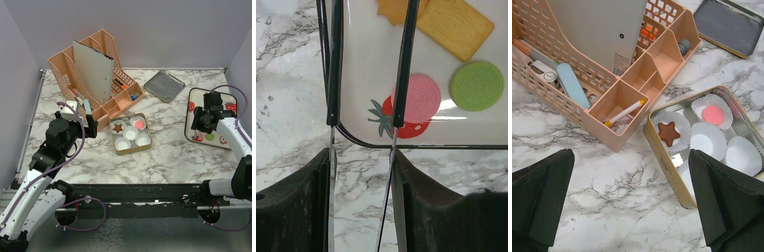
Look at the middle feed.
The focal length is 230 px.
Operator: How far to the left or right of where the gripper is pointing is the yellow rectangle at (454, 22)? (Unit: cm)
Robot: 7.1cm right
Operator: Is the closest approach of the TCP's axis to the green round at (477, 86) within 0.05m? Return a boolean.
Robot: false
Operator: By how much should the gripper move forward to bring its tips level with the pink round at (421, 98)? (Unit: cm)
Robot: 7.1cm
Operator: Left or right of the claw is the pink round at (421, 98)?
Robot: right
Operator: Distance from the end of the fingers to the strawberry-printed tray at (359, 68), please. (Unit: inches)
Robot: 3.7in
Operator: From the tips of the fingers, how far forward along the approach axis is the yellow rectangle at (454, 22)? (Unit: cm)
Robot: 9.6cm
